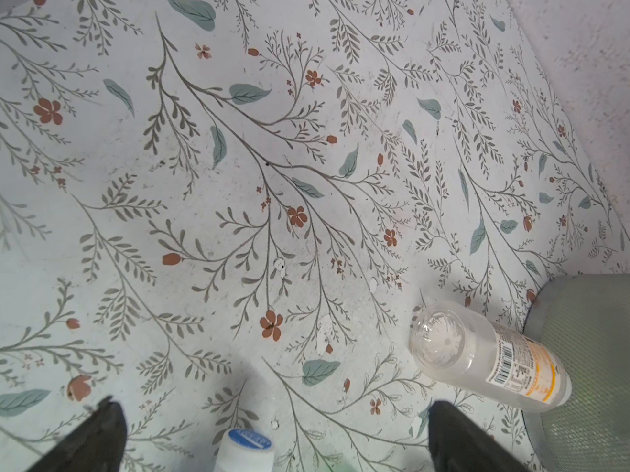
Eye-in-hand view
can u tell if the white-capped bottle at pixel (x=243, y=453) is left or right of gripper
Left.
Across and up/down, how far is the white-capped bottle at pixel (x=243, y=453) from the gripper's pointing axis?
Left by 17 mm, then down by 78 mm.
